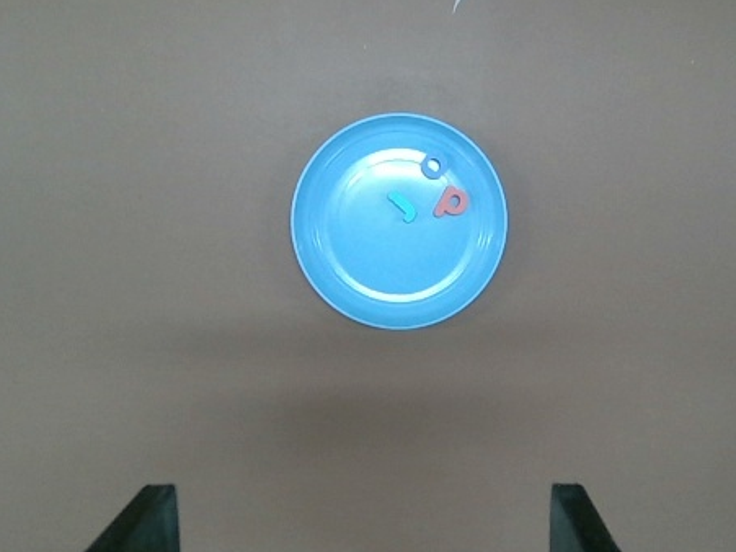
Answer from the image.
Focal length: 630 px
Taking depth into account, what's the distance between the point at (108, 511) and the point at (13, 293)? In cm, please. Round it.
Just about 23 cm.
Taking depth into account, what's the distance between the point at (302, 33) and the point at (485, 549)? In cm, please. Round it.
Just about 53 cm.
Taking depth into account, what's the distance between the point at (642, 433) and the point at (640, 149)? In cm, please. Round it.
Just about 28 cm.
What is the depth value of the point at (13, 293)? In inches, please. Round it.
Roughly 24 in.
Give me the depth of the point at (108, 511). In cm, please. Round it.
Roughly 64 cm from the viewpoint.
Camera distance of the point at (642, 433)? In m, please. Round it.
About 0.62 m.
